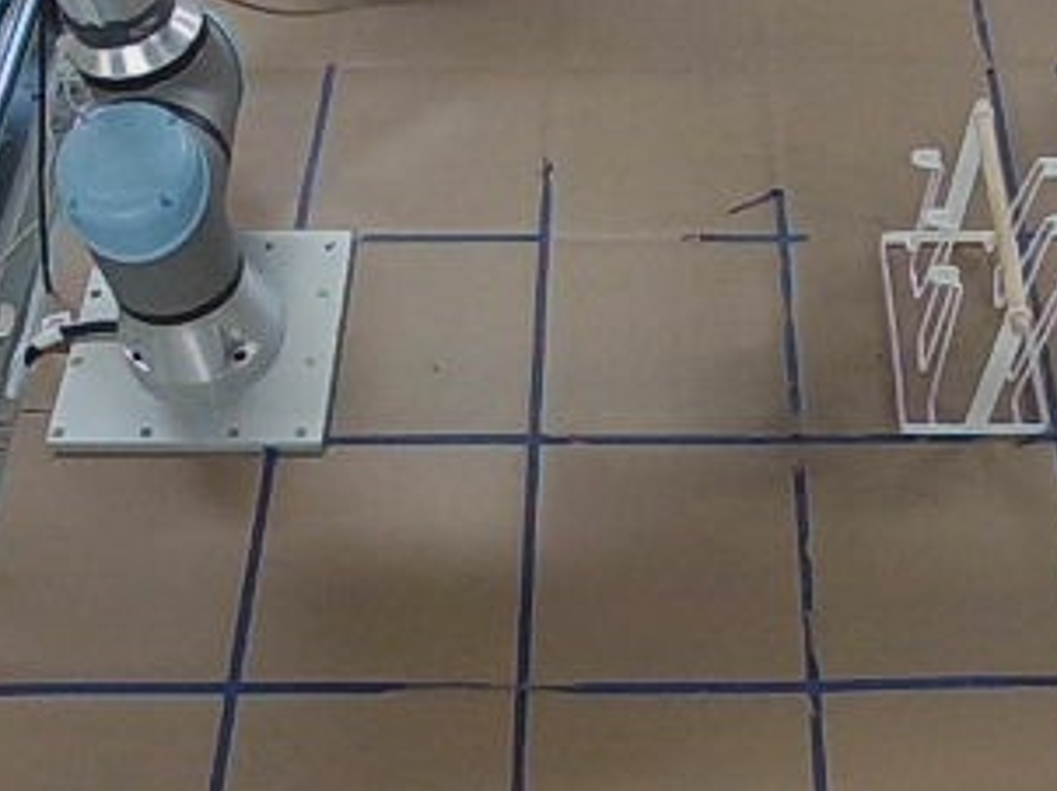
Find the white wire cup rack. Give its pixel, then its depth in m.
(967, 316), 1.247 m
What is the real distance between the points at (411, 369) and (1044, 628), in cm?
62.0
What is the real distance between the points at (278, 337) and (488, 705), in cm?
41.1
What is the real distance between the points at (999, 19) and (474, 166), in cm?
61.5
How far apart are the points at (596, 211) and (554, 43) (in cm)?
25.4
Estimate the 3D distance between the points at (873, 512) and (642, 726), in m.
0.284
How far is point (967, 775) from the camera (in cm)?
102.4
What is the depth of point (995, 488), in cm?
115.4
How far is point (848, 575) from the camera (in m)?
1.111
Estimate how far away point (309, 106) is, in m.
1.391
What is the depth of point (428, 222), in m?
1.309
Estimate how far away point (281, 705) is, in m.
1.057
